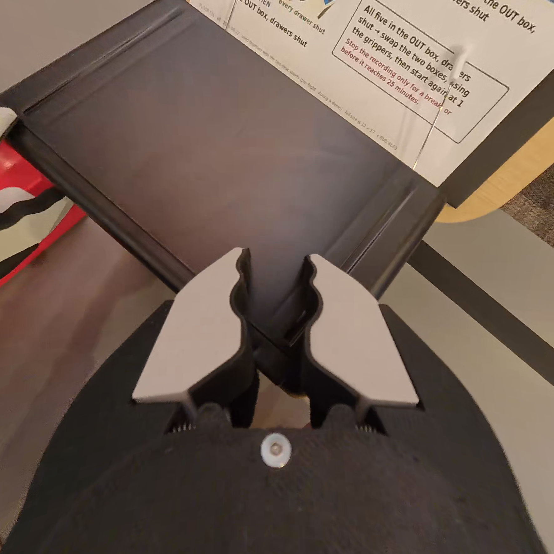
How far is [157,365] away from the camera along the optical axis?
0.228 ft

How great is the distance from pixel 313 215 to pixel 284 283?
0.155ft

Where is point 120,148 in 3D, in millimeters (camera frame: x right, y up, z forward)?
(-95, 78, 153)

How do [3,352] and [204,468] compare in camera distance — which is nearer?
[204,468]

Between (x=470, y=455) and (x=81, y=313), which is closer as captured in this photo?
(x=470, y=455)

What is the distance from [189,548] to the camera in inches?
1.50

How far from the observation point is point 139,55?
0.561 ft

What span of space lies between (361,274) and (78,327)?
14.32 inches

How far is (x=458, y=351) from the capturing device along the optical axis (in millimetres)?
361

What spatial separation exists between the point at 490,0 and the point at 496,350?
0.391 metres

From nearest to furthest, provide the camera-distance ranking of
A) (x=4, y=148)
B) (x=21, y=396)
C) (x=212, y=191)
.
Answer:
(x=212, y=191)
(x=21, y=396)
(x=4, y=148)

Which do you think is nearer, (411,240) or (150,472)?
(150,472)

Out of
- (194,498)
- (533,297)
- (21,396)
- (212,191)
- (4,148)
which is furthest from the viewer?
(533,297)

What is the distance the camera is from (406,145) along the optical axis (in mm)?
210

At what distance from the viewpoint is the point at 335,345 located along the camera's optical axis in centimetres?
7.6

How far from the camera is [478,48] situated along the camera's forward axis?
176mm

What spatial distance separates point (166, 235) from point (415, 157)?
8.04 inches

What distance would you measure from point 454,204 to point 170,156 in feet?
0.731

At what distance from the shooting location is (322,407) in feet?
0.245

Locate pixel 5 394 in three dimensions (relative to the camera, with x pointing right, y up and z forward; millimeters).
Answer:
(-328, -141, 304)

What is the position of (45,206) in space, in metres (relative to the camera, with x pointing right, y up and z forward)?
(-0.166, 0.051, 0.180)

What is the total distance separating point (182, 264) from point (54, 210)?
0.126 m

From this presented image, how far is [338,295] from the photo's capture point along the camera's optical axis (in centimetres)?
9.7
